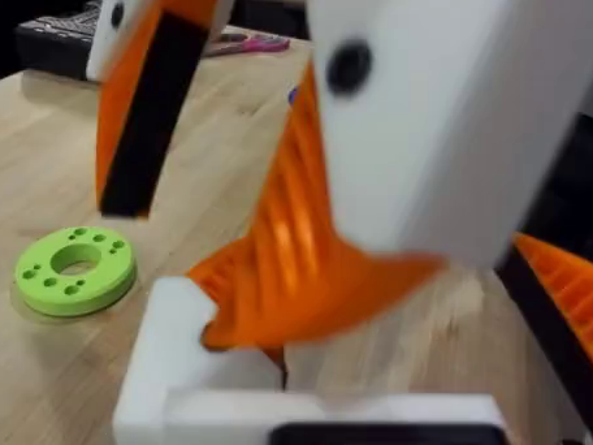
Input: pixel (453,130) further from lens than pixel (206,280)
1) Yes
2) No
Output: 2) No
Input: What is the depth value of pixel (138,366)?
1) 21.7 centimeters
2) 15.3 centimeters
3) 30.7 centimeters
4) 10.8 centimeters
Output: 4) 10.8 centimeters
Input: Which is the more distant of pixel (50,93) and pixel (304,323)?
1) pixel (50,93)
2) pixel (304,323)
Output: 1) pixel (50,93)
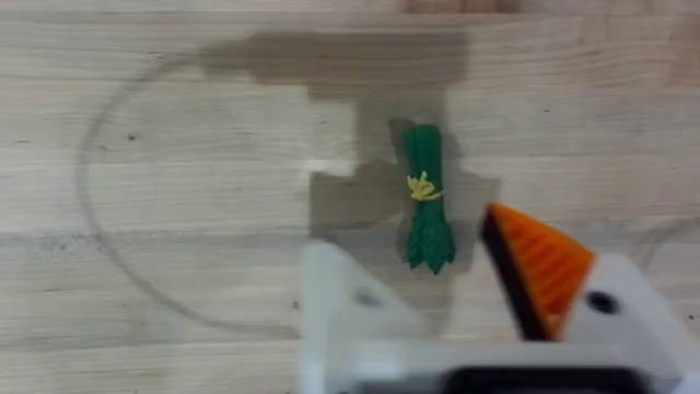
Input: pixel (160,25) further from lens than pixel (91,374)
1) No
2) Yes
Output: 1) No
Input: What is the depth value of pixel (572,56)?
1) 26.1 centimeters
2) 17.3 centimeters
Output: 1) 26.1 centimeters
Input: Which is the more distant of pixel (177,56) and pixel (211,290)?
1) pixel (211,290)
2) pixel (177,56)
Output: 1) pixel (211,290)
